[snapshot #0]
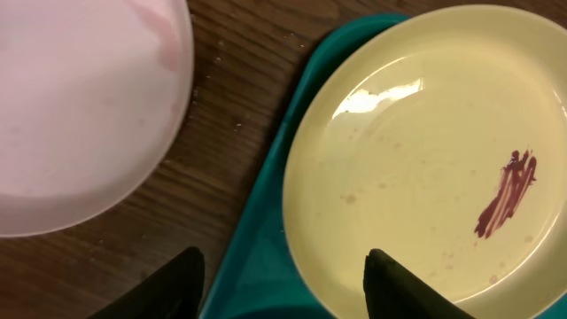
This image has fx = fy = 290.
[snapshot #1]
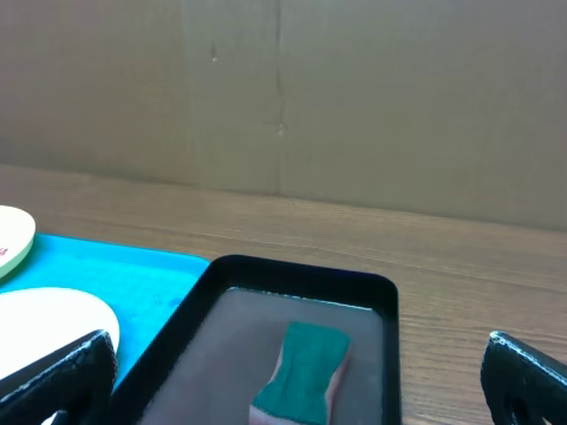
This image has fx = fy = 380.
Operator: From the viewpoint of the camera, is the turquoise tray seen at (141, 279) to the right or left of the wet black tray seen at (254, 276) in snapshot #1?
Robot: left
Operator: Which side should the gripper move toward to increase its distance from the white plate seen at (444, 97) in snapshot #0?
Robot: left
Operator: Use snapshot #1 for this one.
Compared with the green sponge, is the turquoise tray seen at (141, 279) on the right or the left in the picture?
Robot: left
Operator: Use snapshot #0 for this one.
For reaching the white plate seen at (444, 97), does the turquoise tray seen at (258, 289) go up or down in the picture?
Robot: up
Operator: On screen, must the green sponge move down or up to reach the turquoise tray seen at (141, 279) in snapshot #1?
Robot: up
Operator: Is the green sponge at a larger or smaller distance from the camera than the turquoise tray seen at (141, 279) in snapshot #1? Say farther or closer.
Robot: closer
